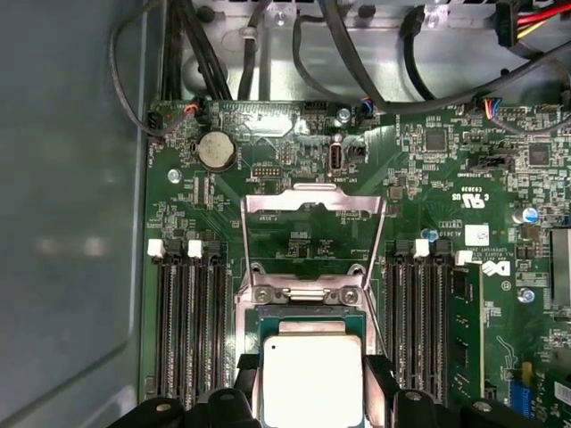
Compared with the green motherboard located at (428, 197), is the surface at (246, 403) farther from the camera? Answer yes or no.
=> No.
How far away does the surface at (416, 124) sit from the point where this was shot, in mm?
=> I'd say 199 mm.
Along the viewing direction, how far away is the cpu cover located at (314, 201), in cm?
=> It's roughly 14.7 cm from the lens.
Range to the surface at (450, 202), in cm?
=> Around 19.6 cm.
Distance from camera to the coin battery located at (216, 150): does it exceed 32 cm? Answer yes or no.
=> No.
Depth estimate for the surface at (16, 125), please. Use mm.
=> 107 mm, roughly.
